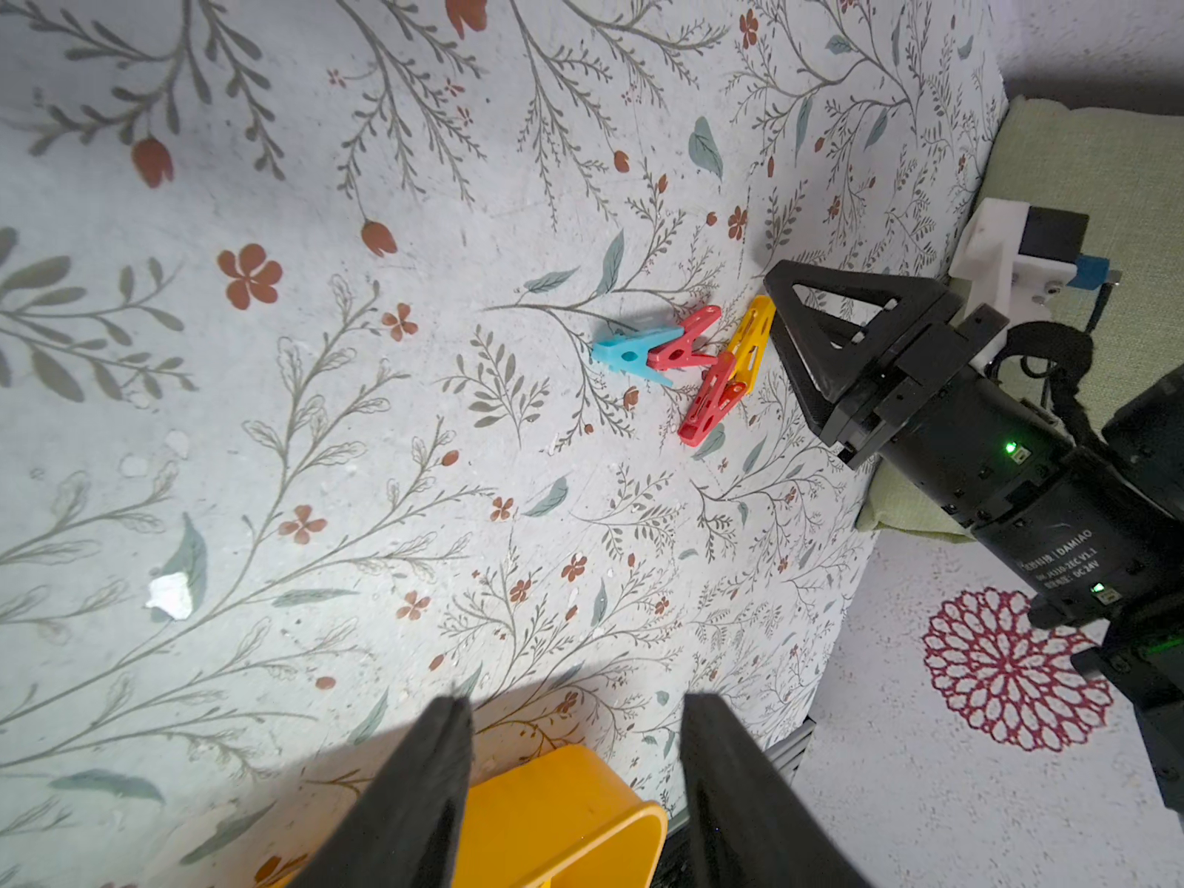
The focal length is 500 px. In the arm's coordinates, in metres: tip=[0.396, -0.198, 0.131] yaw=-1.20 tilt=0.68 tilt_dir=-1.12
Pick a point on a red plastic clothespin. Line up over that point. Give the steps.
Red plastic clothespin: at (719, 393)
Where the gripper would land: (373, 469)
Gap right in the image ≈ 0.196 m
Gap up in the image ≈ -0.012 m, after correcting for the viewing angle (in raw pixels, the point is above the landing spot)
Image right, in the arm's axes = (cos(yaw), sin(yaw)) = (cos(-1.20), sin(-1.20)) = (0.362, -0.932)
Image up, in the arm's axes = (-sin(yaw), cos(yaw)) = (0.932, 0.362)
Move = gap right × image right + gap up × image up = 0.196 × (0.362, -0.932) + (-0.012) × (0.932, 0.362) = (0.060, -0.187) m
New position = tip + move = (0.396, -0.198) + (0.060, -0.187) = (0.456, -0.385) m
Length of the move = √(0.060² + (-0.187)²) = 0.196 m
Lined up before moving (within 0.02 m)? 0.196 ≥ 0.02, so no
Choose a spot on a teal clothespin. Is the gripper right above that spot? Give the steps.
Teal clothespin: at (620, 353)
Where the gripper would land: (373, 469)
Gap right in the image ≈ 0.113 m
Gap up in the image ≈ 0.025 m
Image right, in the arm's axes = (cos(yaw), sin(yaw)) = (cos(-1.20), sin(-1.20)) = (0.362, -0.932)
Image up, in the arm's axes = (-sin(yaw), cos(yaw)) = (0.932, 0.362)
Move = gap right × image right + gap up × image up = 0.113 × (0.362, -0.932) + 0.025 × (0.932, 0.362) = (0.064, -0.096) m
New position = tip + move = (0.396, -0.198) + (0.064, -0.096) = (0.460, -0.294) m
Length of the move = √(0.064² + (-0.096)²) = 0.115 m
Lined up (within 0.02 m)? 0.115 ≥ 0.02, so no
